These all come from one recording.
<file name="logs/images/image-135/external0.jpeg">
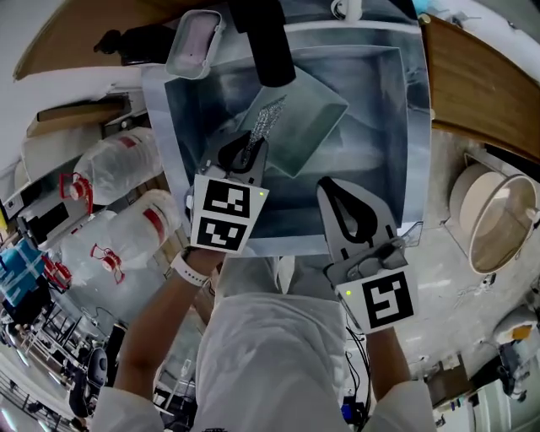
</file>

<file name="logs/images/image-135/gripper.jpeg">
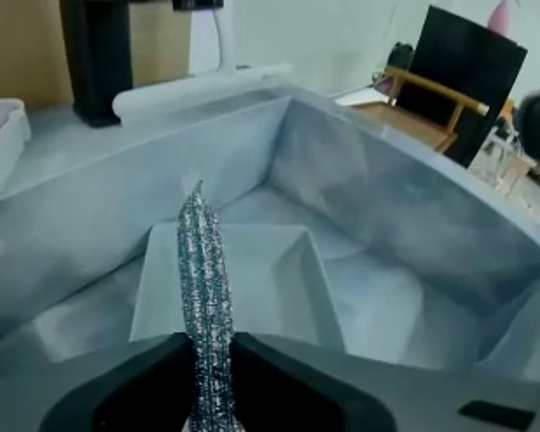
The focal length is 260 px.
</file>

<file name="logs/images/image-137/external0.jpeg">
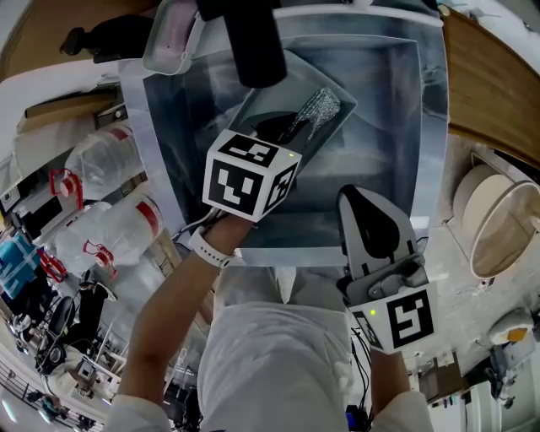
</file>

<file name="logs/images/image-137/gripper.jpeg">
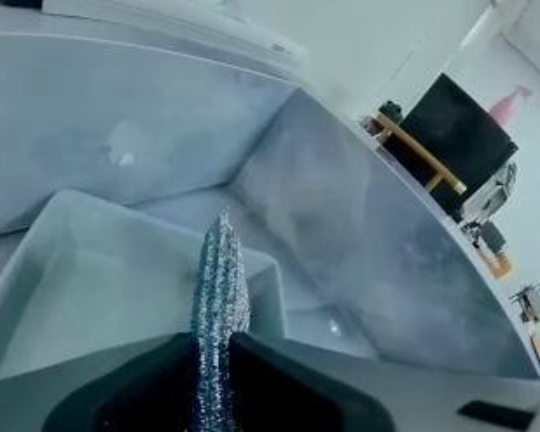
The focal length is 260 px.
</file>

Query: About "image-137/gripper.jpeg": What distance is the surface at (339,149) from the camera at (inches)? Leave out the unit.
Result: 9.0
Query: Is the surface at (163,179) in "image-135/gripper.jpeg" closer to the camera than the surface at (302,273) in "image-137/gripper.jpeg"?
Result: Yes.
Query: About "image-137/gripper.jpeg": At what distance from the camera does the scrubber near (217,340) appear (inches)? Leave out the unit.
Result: 3.9
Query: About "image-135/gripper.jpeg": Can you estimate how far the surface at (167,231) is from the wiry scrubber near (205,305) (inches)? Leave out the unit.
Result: 6.3
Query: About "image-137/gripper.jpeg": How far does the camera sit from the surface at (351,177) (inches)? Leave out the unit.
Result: 9.0
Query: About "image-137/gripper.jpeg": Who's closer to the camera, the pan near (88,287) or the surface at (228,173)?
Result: pan near (88,287)
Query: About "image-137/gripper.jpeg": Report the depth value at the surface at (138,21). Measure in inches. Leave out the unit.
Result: 4.4
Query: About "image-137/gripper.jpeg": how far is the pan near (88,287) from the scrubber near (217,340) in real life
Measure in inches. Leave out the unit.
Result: 3.9
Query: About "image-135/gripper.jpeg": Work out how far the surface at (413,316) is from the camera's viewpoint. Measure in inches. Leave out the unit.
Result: 10.7
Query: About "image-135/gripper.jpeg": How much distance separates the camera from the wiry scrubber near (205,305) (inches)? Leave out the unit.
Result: 4.0
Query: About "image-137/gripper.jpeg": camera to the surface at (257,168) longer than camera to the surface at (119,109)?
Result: Yes.
